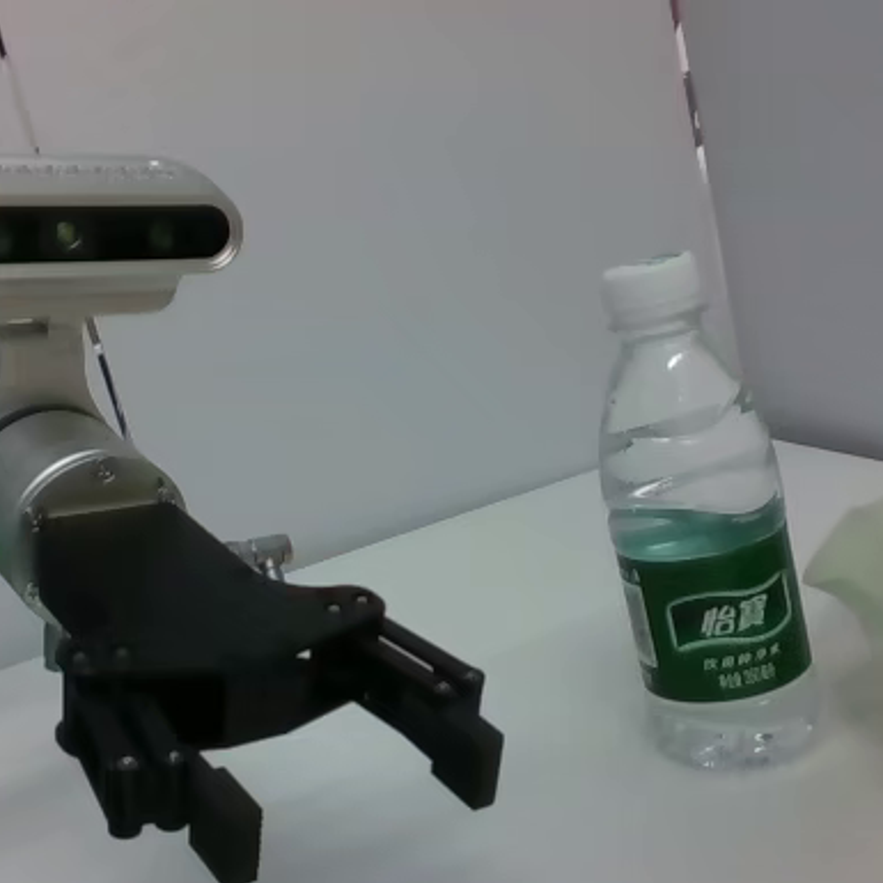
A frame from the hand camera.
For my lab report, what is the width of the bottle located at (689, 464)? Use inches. 2.3 in
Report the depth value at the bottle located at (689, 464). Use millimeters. 456 mm
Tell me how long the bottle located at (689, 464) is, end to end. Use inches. 6.9 in
